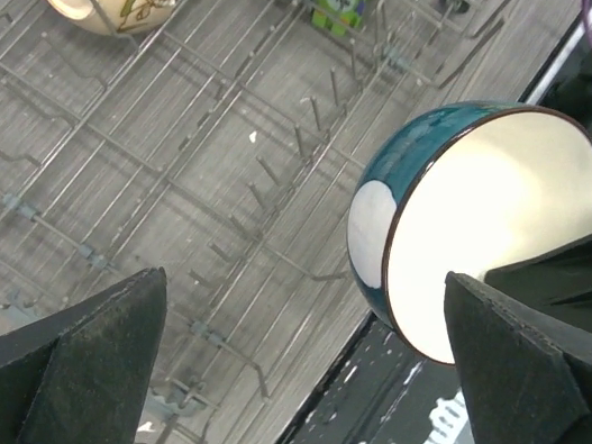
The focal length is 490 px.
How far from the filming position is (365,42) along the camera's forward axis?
504 mm

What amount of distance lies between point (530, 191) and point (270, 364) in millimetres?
299

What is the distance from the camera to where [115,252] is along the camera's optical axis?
1.459 feet

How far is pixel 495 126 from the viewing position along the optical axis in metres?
0.19

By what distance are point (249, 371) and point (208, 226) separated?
0.14m

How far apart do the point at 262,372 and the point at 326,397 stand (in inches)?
2.50

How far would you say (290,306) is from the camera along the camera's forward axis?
45.7cm

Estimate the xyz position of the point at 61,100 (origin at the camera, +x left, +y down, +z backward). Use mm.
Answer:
(219, -114, -458)

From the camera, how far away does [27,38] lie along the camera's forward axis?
462 mm

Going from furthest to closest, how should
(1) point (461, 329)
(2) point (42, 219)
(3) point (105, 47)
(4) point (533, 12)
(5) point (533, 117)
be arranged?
(4) point (533, 12) → (3) point (105, 47) → (2) point (42, 219) → (5) point (533, 117) → (1) point (461, 329)

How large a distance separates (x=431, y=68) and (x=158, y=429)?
445mm

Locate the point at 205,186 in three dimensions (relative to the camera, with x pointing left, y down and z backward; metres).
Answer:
(0.086, -0.034, -0.464)

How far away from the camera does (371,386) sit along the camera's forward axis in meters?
0.45

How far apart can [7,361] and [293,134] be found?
42.3 centimetres

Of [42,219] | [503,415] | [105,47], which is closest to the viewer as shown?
[503,415]

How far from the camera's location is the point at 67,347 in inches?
3.52

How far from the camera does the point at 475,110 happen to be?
0.18m

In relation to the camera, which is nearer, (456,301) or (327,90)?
(456,301)

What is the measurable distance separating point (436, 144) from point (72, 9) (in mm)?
339

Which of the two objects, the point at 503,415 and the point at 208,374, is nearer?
the point at 503,415

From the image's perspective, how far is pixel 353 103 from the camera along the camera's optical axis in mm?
494

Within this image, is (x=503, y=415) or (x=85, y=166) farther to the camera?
(x=85, y=166)

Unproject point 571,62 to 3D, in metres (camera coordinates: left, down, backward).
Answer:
(-0.309, -0.179, -0.528)
